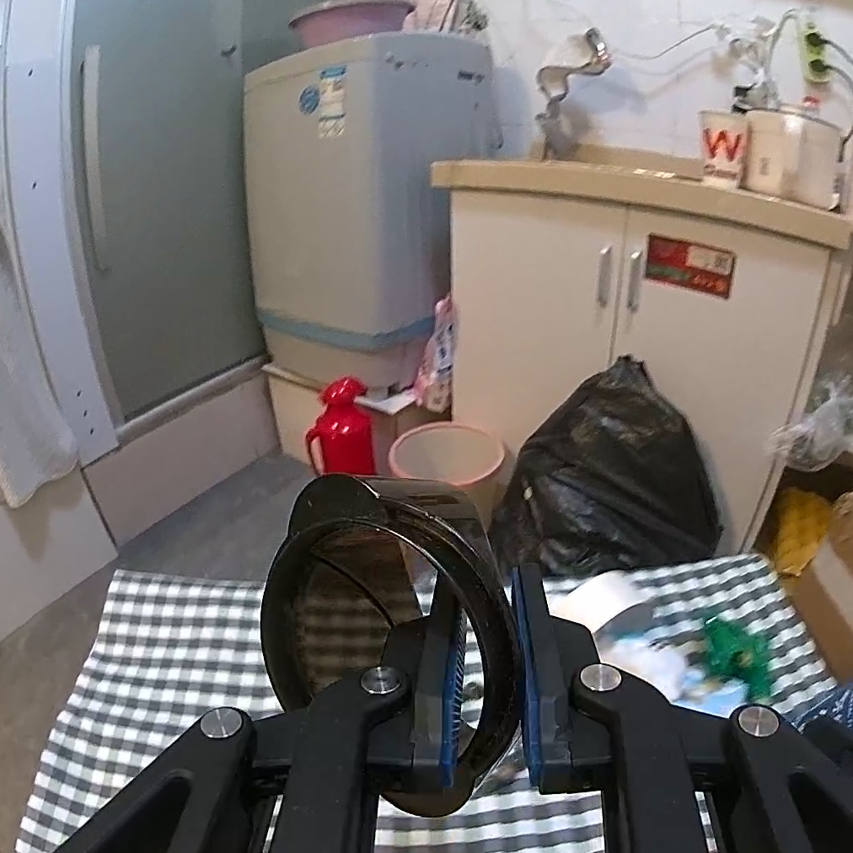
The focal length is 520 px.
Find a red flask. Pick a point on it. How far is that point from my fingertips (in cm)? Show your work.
Where the fingertips would meet: at (483, 584), depth ≈ 13.1 cm
Red flask: at (335, 423), depth ≈ 103.7 cm
Forward = object depth − fingertip depth = 103.7 − 13.1 = 90.6 cm
Right of the fingertips ≈ -30.5 cm
Down from the fingertips ≈ -8.6 cm
Total distance = √(forward² + right² + down²) = √(90.6² + (-30.5)² + (-8.6)²) = 96.0 cm
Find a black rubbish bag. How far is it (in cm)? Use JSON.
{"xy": [606, 469], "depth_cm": 84.1}
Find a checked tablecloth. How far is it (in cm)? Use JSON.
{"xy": [166, 645], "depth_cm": 32.2}
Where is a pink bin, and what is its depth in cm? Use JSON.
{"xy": [444, 460], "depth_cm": 113.8}
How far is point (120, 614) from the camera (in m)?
0.331
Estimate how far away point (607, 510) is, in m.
0.842
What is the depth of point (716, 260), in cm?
71.8
